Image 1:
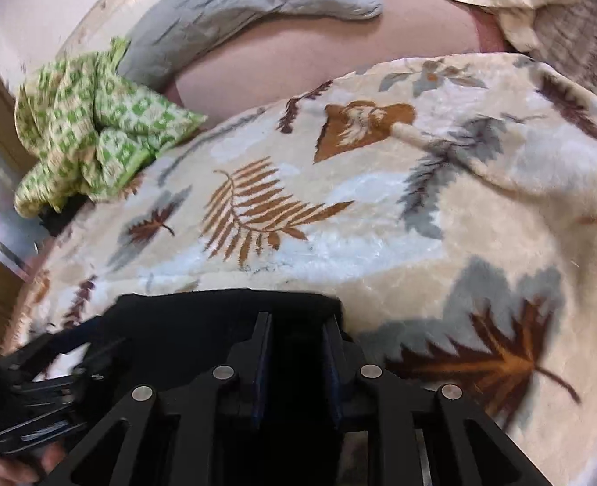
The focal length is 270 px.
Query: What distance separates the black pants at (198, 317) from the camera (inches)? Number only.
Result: 5.6
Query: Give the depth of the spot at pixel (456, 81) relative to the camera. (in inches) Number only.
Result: 10.9
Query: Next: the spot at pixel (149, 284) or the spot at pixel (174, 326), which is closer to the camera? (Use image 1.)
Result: spot at pixel (174, 326)
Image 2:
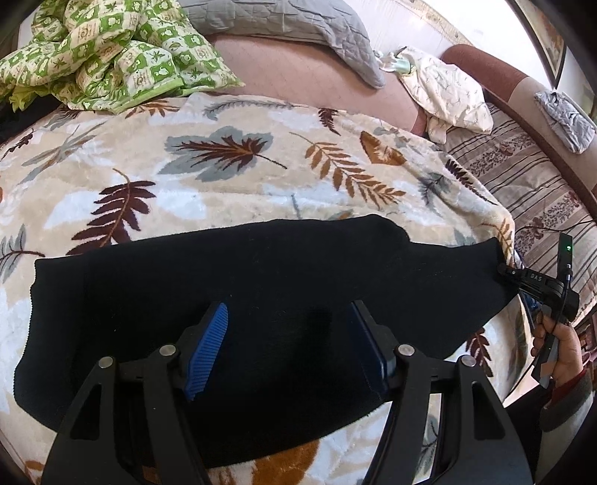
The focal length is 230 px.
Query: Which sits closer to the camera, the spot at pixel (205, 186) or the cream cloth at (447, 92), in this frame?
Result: spot at pixel (205, 186)
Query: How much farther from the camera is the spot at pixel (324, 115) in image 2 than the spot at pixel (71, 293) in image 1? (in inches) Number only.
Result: 4.8
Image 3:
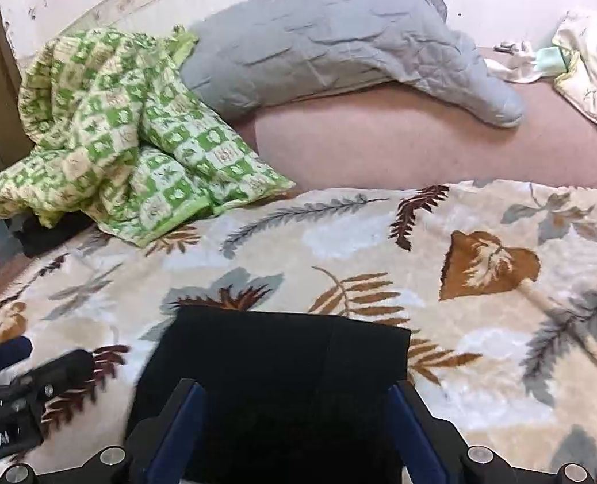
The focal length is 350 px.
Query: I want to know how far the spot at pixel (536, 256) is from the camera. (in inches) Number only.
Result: 13.5
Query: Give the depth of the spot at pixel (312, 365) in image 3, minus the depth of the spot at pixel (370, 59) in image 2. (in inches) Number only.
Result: -6.5
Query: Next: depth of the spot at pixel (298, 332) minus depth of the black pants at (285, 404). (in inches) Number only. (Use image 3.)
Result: 1.4
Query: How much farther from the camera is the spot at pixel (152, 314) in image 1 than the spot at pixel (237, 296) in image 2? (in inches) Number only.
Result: 1.5
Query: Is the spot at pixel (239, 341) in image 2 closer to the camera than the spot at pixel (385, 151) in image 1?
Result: Yes.
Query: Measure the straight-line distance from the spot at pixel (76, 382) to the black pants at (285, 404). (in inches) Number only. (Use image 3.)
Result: 5.3
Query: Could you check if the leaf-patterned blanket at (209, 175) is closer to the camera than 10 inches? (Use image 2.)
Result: Yes.
